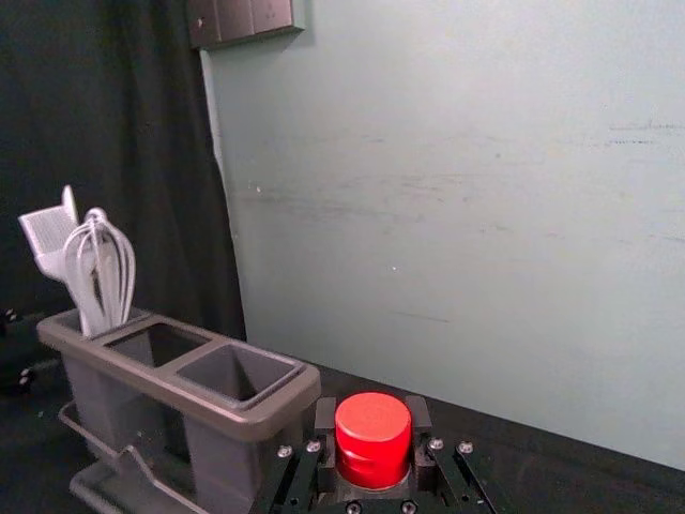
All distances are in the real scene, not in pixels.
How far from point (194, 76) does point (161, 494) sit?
0.784 meters

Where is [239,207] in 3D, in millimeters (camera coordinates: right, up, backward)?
(-232, 115, -956)

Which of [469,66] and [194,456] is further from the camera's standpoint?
[469,66]

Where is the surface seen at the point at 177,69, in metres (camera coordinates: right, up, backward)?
(-0.332, 0.382, -0.846)

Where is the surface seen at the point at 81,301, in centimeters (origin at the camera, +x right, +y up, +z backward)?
(-18.9, -3.2, -30.5)

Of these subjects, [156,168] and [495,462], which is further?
[156,168]

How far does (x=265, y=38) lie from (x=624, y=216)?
2.216ft

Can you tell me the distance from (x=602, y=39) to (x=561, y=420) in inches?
23.03

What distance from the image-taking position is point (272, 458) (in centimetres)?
23.1

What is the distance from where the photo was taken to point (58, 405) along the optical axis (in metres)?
0.485

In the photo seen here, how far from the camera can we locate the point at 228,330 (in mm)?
1002

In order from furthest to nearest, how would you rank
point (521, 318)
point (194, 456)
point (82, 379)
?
point (521, 318) > point (82, 379) > point (194, 456)

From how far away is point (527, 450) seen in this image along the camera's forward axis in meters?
0.395

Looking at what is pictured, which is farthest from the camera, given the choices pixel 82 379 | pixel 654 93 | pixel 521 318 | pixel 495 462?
pixel 521 318

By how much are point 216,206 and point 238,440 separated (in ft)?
2.543

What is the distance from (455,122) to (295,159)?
0.323 metres

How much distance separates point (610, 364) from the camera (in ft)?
2.114

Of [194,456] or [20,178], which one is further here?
[20,178]

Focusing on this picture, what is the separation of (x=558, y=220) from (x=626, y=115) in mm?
161

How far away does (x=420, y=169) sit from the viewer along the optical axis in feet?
2.341

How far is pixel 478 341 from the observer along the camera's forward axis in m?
0.747

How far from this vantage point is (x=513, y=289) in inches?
27.15

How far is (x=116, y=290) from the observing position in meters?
0.302
